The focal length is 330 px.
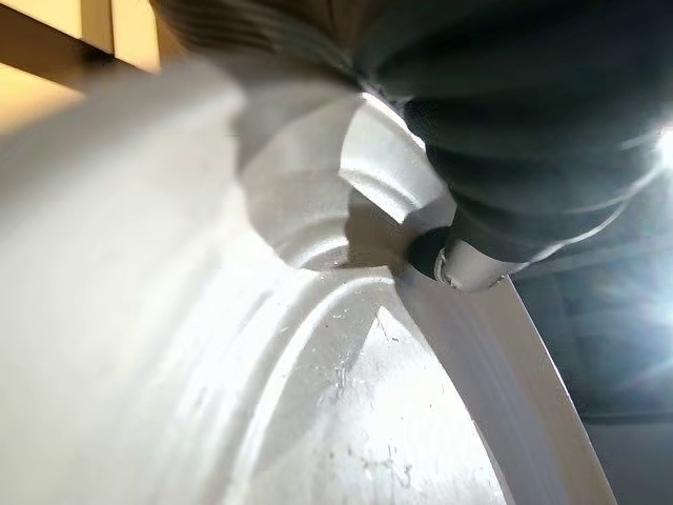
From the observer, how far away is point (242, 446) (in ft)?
0.266

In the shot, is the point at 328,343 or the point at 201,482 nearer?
the point at 201,482

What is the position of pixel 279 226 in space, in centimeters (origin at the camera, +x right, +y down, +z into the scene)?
(-1.9, -1.3, 9.6)

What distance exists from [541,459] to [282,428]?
0.126 metres

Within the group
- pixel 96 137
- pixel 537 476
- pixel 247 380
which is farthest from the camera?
pixel 537 476

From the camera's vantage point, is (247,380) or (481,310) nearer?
(247,380)

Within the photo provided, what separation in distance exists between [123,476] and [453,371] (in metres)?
0.110

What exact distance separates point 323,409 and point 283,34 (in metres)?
0.094

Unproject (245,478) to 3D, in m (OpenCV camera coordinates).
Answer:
(-0.023, 0.049, 0.079)

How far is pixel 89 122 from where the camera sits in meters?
0.061

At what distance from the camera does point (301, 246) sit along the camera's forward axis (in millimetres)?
102

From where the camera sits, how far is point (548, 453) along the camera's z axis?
0.149m

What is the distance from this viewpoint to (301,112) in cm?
8.5

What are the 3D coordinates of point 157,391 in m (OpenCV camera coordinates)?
(-0.039, 0.025, 0.069)

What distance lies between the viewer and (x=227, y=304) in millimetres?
85

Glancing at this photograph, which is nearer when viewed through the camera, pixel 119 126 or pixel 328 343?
pixel 119 126

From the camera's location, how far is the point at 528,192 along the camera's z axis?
0.062 metres

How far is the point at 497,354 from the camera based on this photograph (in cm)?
14.7

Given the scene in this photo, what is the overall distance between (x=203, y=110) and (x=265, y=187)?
0.023m

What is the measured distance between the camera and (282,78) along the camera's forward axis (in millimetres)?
78

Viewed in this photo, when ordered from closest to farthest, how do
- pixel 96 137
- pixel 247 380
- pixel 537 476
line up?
pixel 96 137
pixel 247 380
pixel 537 476

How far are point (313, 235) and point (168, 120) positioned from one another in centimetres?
4.8

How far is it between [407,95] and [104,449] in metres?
0.087
